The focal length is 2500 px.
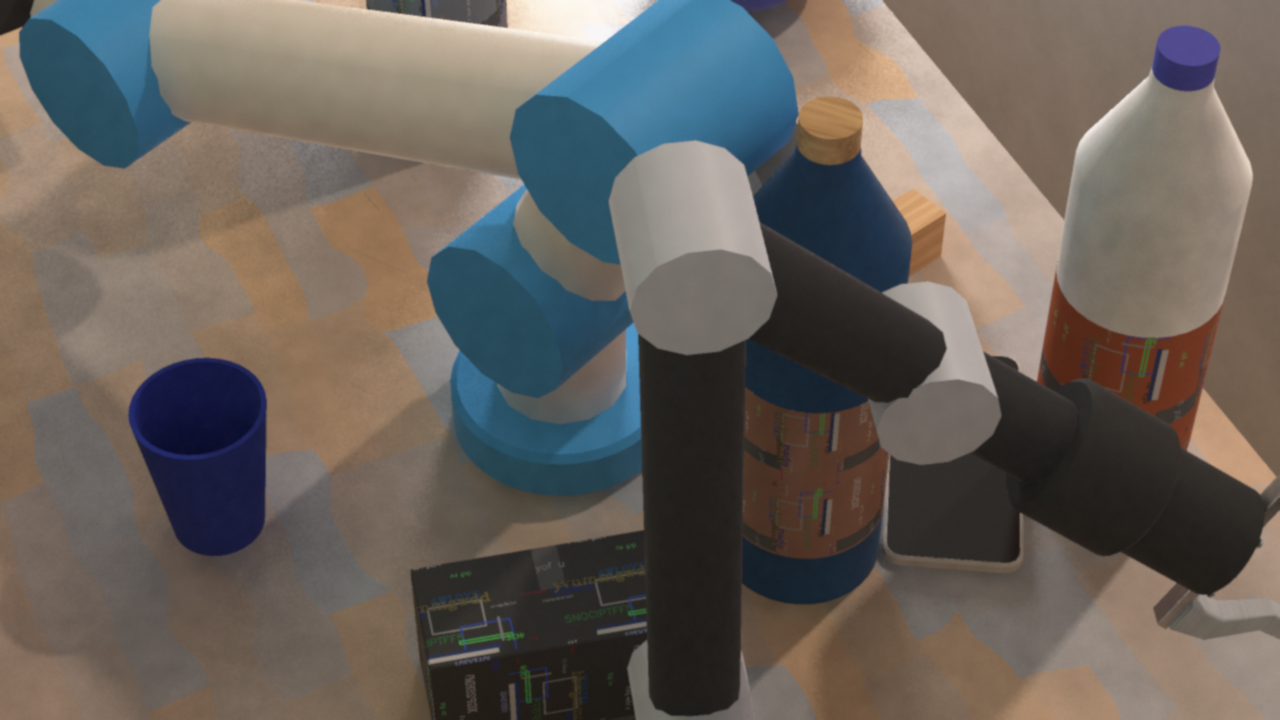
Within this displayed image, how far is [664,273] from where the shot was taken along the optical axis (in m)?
0.926

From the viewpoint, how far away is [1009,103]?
7.053 feet

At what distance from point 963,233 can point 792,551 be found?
317mm

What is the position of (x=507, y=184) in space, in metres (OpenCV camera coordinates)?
(-0.084, -0.111, 1.584)

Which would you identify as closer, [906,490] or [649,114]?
[649,114]

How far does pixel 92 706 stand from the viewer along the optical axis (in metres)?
1.309

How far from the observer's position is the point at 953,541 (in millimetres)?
1375

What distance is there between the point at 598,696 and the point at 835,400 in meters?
0.197

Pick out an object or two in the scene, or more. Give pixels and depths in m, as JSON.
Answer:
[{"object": "bottle", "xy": [1150, 238], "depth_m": 1.229}]

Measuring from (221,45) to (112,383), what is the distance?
23.8 centimetres

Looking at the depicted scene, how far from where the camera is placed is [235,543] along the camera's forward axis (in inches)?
54.07

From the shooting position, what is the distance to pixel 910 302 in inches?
43.97

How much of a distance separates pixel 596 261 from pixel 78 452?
351 mm

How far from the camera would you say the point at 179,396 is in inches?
53.56

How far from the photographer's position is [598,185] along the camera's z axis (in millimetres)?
1196

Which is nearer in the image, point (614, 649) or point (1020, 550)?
point (614, 649)

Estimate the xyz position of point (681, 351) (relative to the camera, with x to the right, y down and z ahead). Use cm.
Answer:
(1.6, -0.3, 95.8)

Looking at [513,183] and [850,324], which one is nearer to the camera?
[850,324]
